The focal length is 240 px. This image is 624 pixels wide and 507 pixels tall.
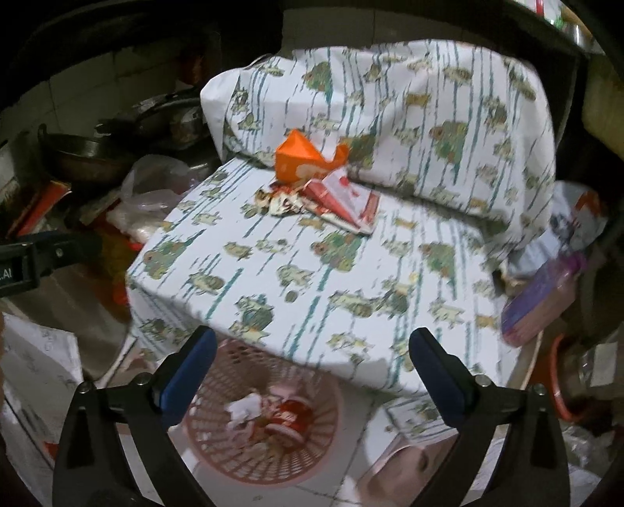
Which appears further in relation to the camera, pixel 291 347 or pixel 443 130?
pixel 443 130

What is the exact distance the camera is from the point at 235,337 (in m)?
0.241

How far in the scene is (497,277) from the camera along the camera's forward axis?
1.540ft

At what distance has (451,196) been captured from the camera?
354 millimetres

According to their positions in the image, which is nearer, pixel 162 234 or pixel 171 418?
pixel 171 418

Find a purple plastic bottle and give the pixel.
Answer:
(542, 293)

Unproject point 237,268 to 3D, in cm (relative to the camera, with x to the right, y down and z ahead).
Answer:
(-9.4, 1.1, 30.0)

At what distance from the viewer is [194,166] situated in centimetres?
55.9

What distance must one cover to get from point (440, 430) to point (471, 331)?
0.591 ft

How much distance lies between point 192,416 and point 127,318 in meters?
0.405

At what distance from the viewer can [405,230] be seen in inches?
14.41

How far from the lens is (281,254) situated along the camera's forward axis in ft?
1.051

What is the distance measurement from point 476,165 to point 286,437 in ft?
1.906

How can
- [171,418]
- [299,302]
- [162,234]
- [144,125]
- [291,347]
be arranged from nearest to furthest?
[171,418]
[291,347]
[299,302]
[162,234]
[144,125]

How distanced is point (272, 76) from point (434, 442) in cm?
74.8

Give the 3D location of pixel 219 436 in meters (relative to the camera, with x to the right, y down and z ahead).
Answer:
(-0.157, 0.302, 0.308)

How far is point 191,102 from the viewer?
37.6cm

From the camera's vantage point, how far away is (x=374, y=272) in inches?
12.08
